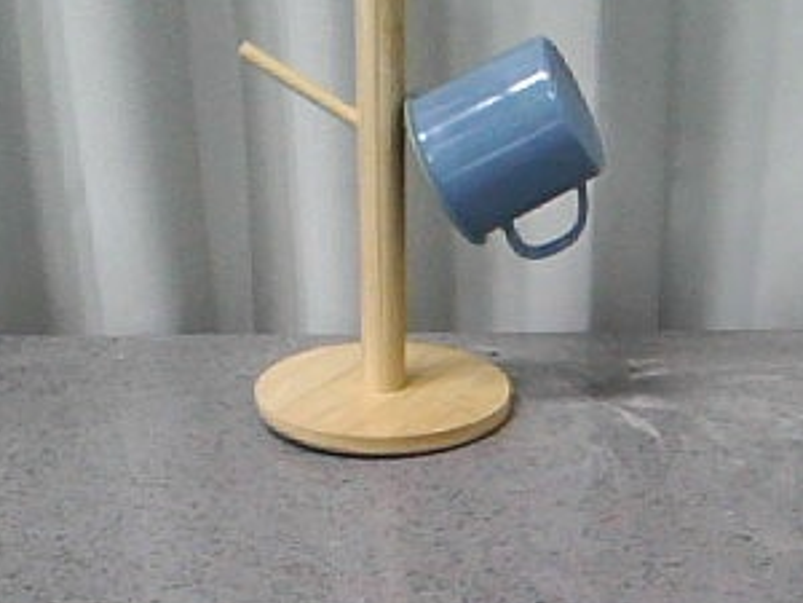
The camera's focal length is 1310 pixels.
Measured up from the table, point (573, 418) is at 0.0 cm.
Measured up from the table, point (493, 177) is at 12.3 cm.
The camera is 23.4 cm above the table.
